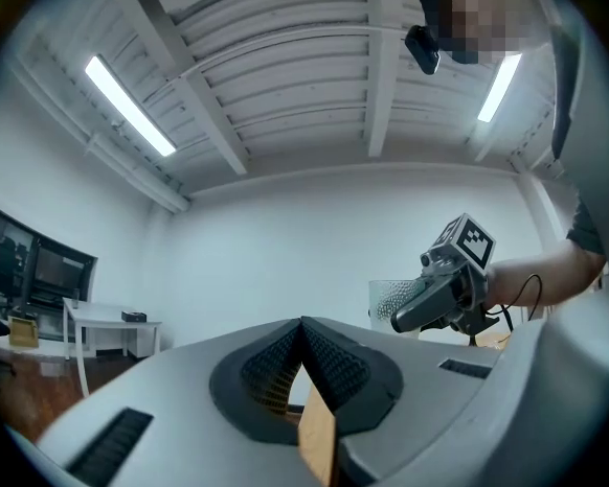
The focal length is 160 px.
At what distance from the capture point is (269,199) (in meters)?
1.593

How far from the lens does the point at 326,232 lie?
4.462 feet

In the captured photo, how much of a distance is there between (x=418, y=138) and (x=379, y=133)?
649 millimetres

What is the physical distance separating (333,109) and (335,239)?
117.0 centimetres

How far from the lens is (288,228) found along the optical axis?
4.768 feet

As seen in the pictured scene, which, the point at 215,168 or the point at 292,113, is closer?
the point at 292,113

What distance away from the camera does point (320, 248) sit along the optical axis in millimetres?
1334

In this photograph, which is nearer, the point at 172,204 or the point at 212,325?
the point at 212,325

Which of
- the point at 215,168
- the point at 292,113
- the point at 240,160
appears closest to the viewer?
the point at 292,113

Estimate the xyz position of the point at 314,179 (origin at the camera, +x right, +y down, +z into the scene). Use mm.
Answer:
(103, -665, 1544)

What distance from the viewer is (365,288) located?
1.163 m

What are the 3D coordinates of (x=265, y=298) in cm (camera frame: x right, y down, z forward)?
(-33.7, 47.7, 130.8)

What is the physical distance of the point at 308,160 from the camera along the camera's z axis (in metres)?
1.474

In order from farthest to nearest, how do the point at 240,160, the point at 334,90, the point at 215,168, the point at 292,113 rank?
the point at 215,168 > the point at 240,160 > the point at 292,113 > the point at 334,90

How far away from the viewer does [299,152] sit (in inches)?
60.27

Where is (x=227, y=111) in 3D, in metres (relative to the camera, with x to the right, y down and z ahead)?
(-0.701, -1.196, 1.072)

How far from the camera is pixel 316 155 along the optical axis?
1.475 metres

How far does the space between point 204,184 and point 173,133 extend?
73.8cm

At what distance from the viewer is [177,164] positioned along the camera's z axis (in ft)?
5.105

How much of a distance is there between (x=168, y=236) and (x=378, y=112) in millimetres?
2744

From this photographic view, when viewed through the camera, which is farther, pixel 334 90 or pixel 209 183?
pixel 209 183

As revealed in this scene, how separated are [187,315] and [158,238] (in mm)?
1121

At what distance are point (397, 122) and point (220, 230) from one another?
2.154m
